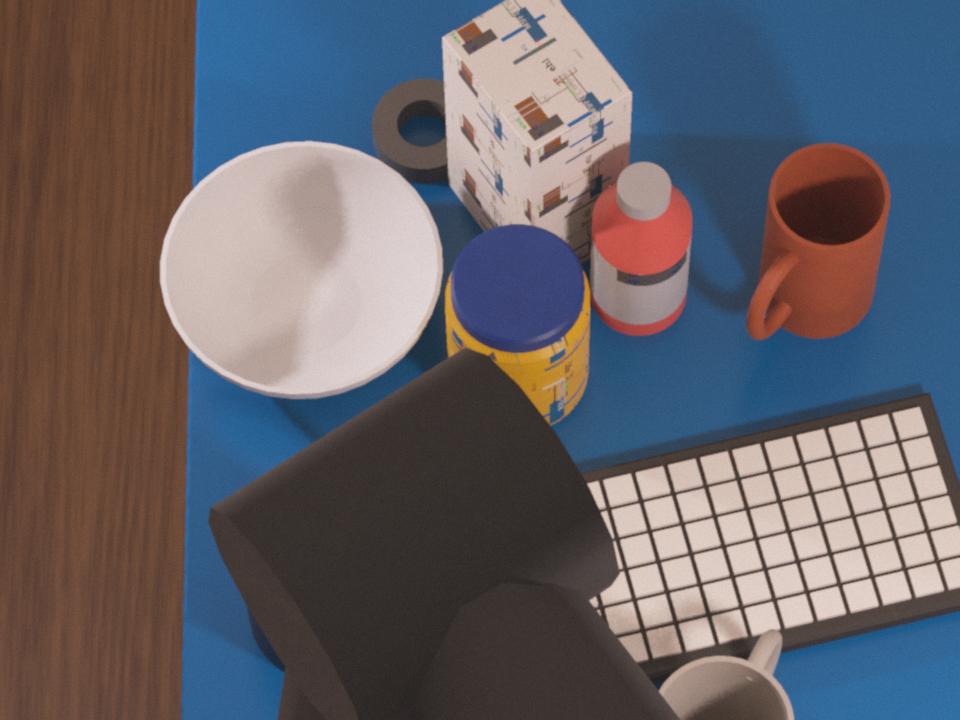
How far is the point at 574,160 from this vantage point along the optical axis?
2.08 m

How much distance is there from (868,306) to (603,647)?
93.6 centimetres

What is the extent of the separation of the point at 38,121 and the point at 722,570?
1.31 m

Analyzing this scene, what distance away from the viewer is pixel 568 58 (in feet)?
6.77

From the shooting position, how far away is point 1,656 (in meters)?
3.05

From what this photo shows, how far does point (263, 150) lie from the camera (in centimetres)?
218.2

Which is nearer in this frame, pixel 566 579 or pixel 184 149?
pixel 566 579

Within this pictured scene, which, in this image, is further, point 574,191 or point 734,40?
point 734,40

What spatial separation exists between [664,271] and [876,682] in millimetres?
259

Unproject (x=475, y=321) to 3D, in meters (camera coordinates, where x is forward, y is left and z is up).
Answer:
(2.058, 0.002, 0.021)

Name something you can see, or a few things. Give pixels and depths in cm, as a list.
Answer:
- jar [524, 312]: 206.0 cm

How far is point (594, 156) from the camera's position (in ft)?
6.87

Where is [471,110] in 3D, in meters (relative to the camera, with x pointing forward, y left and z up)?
(2.099, 0.005, 0.140)

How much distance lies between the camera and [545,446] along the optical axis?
1.27 meters

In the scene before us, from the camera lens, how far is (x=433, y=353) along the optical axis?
2.18 meters

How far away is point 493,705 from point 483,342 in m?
0.81

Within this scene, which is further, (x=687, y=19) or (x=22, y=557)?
(x=22, y=557)

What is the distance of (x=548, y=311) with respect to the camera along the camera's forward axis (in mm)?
2060
